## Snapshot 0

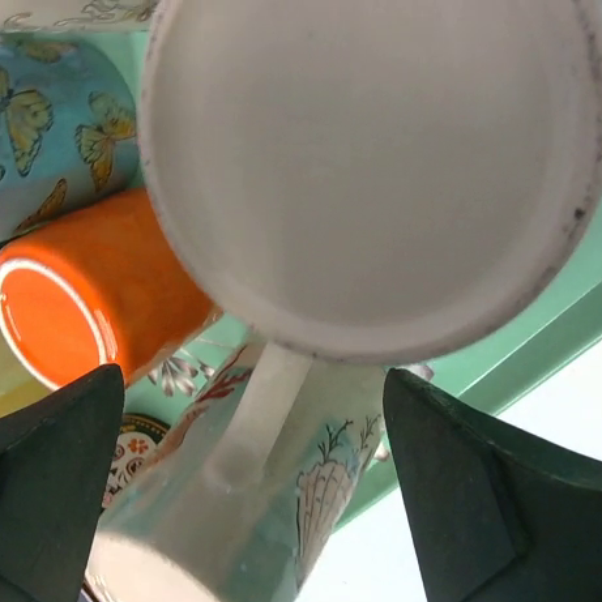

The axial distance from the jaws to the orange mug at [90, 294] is 57 millimetres.
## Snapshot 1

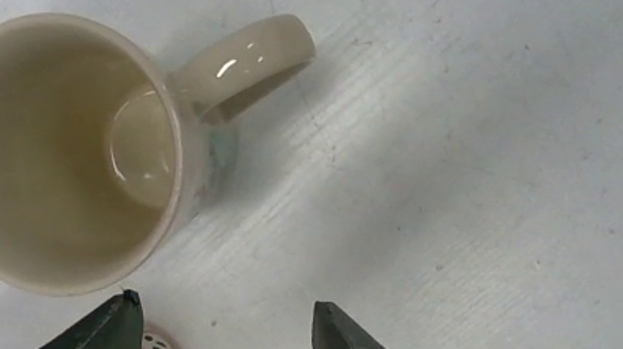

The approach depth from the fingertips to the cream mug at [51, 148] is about 122 millimetres.
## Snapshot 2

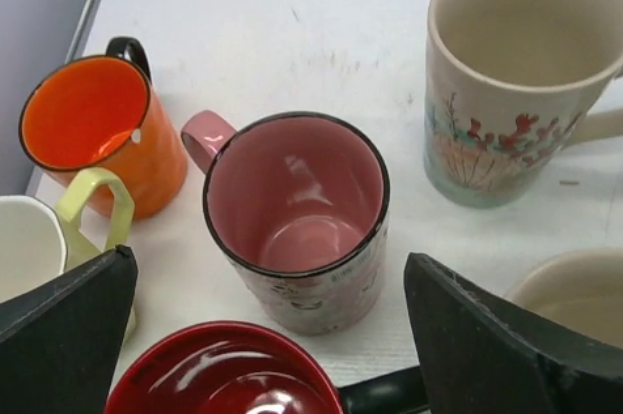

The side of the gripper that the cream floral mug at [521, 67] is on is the right.
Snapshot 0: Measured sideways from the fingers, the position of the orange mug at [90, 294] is 67 millimetres to the left.
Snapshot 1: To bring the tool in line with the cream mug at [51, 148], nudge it left.
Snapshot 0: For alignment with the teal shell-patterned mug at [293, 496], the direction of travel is right.
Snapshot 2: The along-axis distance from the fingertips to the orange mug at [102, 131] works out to 206 millimetres.
